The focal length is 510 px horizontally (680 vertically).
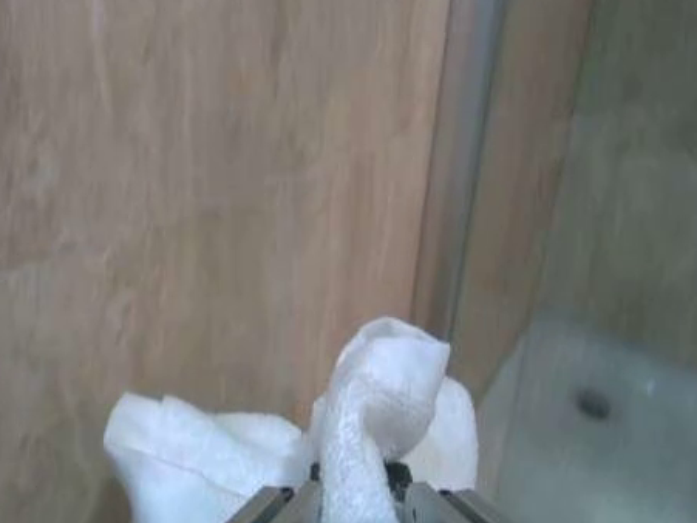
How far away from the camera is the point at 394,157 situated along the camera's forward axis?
0.43 meters

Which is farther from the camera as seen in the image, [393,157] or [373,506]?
[393,157]

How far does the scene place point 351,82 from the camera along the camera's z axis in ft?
1.17

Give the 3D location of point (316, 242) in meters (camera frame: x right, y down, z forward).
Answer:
(-0.023, -0.010, 0.365)

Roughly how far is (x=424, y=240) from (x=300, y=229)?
20.9cm

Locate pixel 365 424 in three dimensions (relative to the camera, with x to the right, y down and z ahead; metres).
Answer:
(0.006, 0.043, 0.177)

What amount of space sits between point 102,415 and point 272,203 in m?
0.13

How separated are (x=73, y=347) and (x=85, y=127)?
0.242 ft

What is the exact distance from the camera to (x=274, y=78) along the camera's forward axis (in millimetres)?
294

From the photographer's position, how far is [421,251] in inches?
20.71

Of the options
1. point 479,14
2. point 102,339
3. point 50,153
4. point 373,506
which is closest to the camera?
point 373,506

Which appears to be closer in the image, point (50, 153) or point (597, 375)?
point (50, 153)

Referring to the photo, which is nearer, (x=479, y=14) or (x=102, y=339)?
(x=102, y=339)

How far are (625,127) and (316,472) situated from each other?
39.1cm

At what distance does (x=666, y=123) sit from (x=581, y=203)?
79 millimetres

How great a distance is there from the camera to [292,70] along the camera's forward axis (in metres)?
0.30

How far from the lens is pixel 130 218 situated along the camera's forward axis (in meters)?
0.23

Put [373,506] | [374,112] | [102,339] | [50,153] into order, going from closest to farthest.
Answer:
1. [373,506]
2. [50,153]
3. [102,339]
4. [374,112]

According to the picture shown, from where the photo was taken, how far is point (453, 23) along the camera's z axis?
46.8 cm

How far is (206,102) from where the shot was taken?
0.842ft

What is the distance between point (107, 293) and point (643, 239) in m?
0.43

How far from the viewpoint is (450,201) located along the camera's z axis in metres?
0.51

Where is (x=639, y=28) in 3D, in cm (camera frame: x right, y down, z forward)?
(23.6, -14.1, 42.4)
